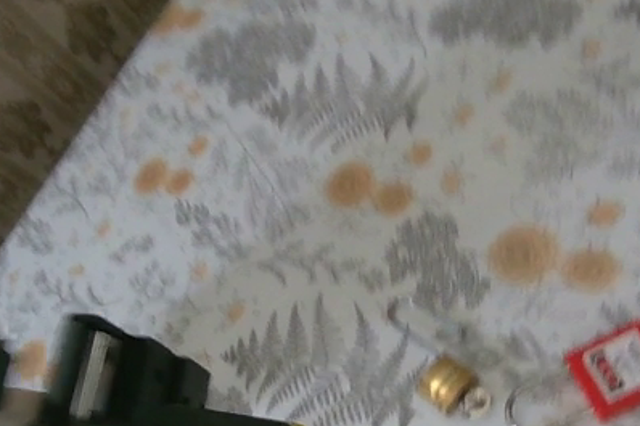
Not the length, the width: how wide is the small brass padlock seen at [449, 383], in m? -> Width-wise, the small brass padlock seen at [449, 383] comes in at 0.030m.
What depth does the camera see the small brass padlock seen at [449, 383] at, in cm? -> Measured from the camera, the small brass padlock seen at [449, 383] is 37.0cm away.
